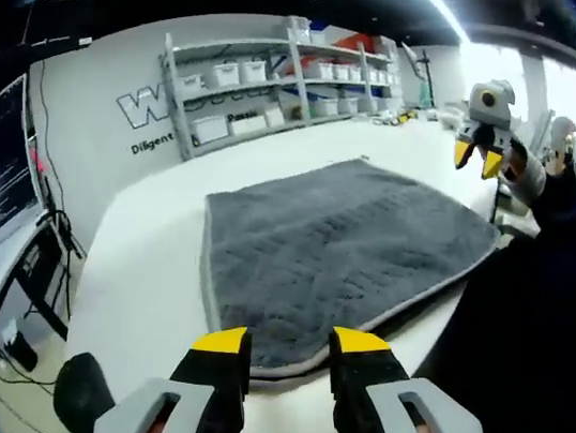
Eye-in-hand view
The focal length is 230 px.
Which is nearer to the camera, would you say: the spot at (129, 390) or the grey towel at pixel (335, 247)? Looks like the spot at (129, 390).
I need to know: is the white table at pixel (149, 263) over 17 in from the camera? no
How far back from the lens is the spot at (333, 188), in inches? Estimated at 14.7 in.
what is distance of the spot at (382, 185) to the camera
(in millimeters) It's about 350 mm away.
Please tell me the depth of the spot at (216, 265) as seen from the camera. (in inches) Maybe 8.7 in.
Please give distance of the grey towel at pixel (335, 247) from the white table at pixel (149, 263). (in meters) It comes to 0.251 m.
